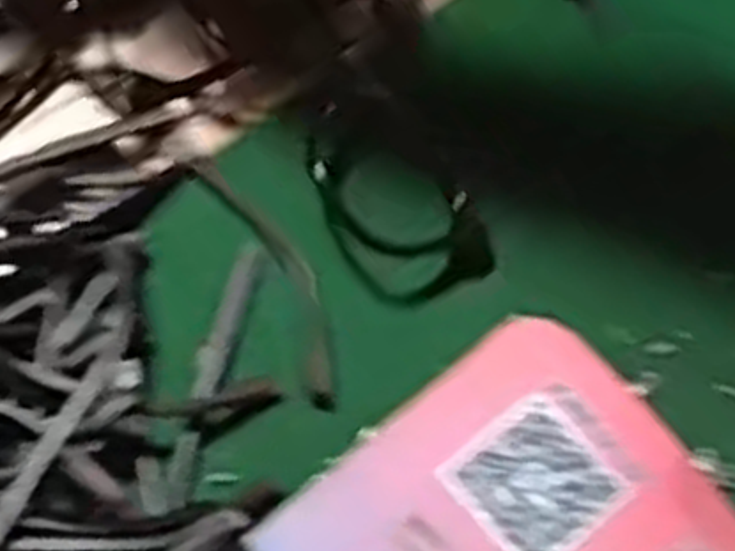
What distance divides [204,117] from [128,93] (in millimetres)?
26

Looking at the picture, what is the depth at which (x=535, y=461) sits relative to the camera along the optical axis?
0.43 metres

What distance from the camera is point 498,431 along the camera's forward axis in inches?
16.91

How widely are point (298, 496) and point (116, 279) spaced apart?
0.269 feet

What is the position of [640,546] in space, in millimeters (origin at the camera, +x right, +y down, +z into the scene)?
(76, 75, 422)

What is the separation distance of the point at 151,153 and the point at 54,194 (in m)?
0.04

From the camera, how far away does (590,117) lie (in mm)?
474

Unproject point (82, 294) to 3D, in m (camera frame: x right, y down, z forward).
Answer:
(-0.084, 0.006, 0.415)

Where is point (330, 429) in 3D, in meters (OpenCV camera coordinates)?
(-0.012, 0.045, 0.426)

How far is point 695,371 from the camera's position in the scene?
445 millimetres

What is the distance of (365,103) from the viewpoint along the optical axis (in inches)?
18.02

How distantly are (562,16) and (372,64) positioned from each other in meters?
0.07

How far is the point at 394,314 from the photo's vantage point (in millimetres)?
441

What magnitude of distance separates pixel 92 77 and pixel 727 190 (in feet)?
0.69

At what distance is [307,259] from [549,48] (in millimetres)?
113

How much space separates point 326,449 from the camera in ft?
1.39

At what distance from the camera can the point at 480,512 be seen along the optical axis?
0.42m

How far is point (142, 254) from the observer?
43.7 centimetres
